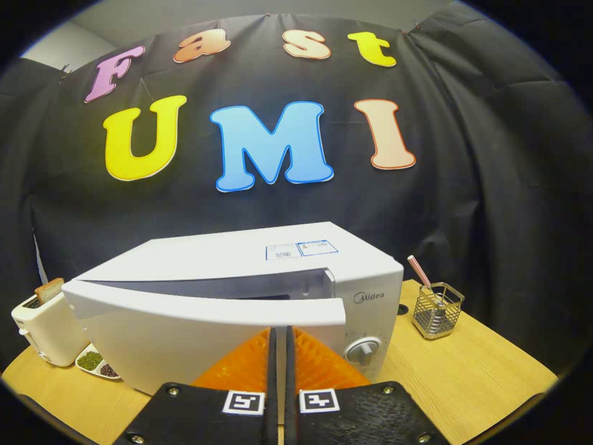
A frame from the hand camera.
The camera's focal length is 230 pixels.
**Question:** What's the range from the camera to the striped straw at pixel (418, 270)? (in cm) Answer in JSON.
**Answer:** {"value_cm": 41.7}

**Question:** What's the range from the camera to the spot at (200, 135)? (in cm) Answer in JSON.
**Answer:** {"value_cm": 59.2}

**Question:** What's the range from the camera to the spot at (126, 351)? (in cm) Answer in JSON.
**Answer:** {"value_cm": 15.3}

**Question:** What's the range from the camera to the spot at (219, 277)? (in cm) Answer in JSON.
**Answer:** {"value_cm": 19.7}

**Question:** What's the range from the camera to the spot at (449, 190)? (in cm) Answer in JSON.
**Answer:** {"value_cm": 66.0}

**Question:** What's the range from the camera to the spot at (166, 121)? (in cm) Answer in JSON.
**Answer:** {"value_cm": 57.3}

